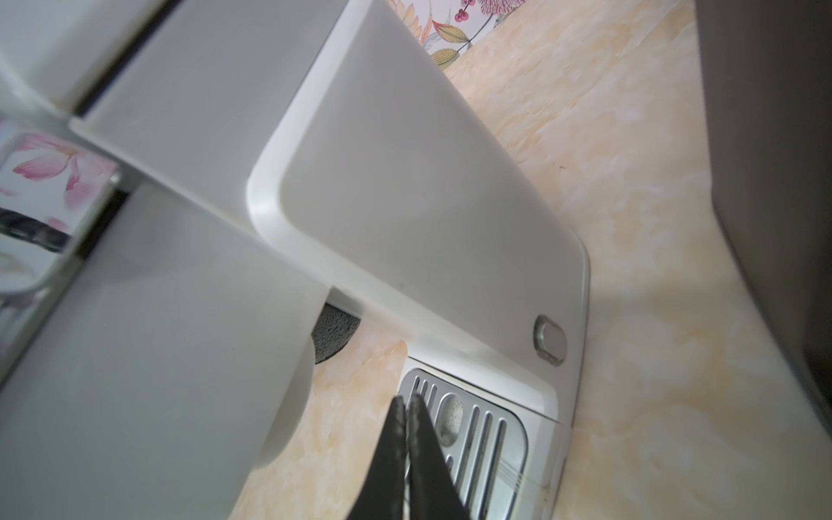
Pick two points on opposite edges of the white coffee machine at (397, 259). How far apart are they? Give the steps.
Real span: about 23.2 cm
Edges: (72, 259), (587, 259)
Apparent span = 587 - 72 = 515 px
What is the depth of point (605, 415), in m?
0.153
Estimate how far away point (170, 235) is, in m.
0.078
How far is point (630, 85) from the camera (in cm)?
23.0
